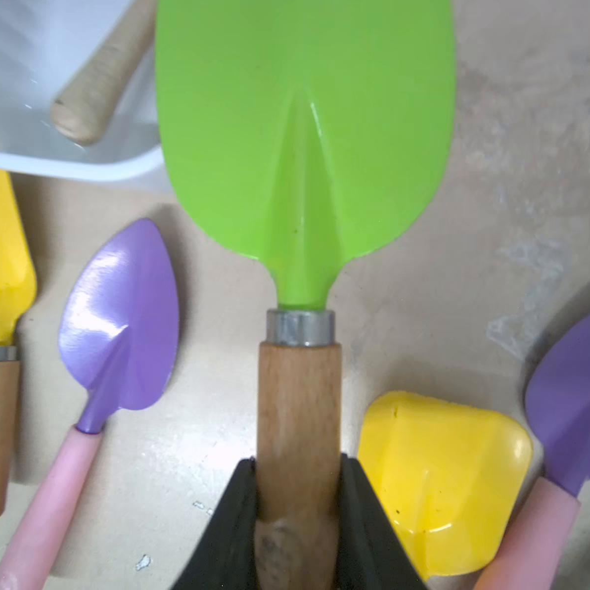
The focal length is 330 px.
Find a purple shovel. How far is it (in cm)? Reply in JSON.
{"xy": [120, 316], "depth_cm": 19.2}
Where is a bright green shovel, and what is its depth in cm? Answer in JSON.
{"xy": [308, 88], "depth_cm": 8.4}
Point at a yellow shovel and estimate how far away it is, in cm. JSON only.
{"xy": [443, 455], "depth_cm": 16.1}
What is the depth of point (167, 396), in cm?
19.5
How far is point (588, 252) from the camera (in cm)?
16.7
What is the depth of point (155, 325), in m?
0.187
